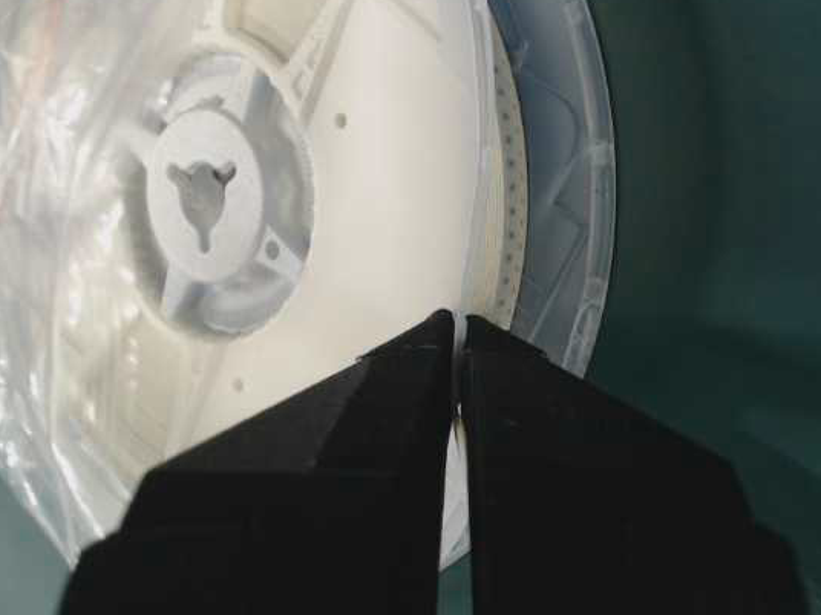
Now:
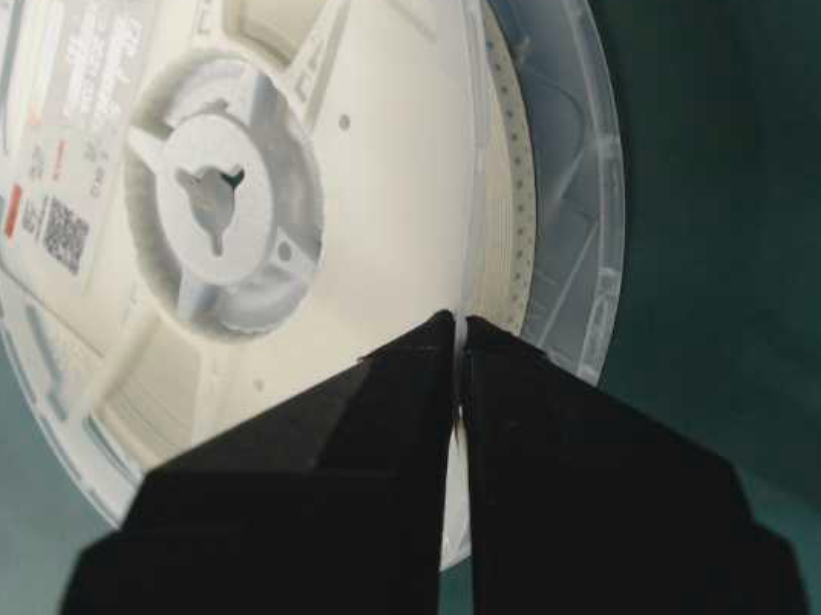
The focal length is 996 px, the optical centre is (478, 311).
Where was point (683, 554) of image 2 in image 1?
on the gripper
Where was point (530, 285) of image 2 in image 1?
moved
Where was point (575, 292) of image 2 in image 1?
moved
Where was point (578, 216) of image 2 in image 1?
moved
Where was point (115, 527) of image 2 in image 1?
on the gripper
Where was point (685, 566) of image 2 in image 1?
on the gripper
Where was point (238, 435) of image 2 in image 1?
on the gripper
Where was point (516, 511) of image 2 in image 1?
on the gripper
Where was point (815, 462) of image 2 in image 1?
out of view
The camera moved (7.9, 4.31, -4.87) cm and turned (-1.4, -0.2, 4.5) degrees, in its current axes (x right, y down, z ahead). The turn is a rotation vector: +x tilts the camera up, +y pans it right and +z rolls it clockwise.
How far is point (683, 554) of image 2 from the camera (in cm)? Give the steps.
Same point in image 1: it moves with the camera, so can't triangulate
Depth: about 7.5 cm
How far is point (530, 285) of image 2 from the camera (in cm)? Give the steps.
Same point in image 1: it moved, so can't triangulate
Depth: about 17.4 cm
